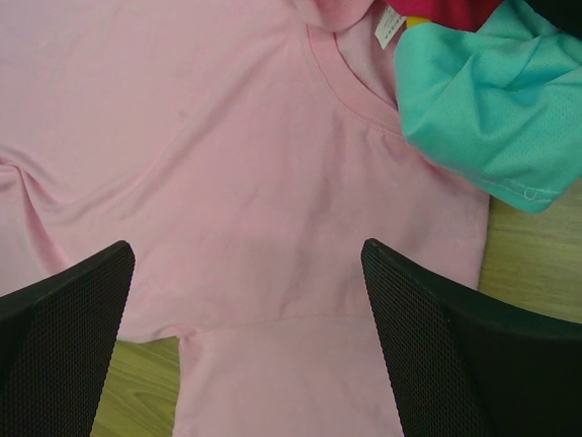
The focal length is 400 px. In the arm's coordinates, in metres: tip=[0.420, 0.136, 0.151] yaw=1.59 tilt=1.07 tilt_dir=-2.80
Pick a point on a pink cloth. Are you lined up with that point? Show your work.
Pink cloth: at (155, 99)
Going straight down, the gripper lands at: (353, 243)
Offset right in the picture ~ -0.176 m
Offset up in the picture ~ 0.130 m
Picture right, in the arm's axes = (cos(yaw), sin(yaw)) = (cos(1.59), sin(1.59)) = (-0.019, 1.000)
Picture up, in the arm's axes = (-sin(yaw), cos(yaw)) = (-1.000, -0.019)
Move = offset right * picture right + offset up * picture up = -0.176 * (-0.019, 1.000) + 0.130 * (-1.000, -0.019) = (-0.127, -0.178) m
Target = tip + move = (0.420, 0.136) + (-0.127, -0.178) = (0.293, -0.042) m
Length of the move = sqrt((-0.127)**2 + (-0.178)**2) = 0.219 m
Lined up (within 0.02 m)? 0.219 >= 0.02, so no
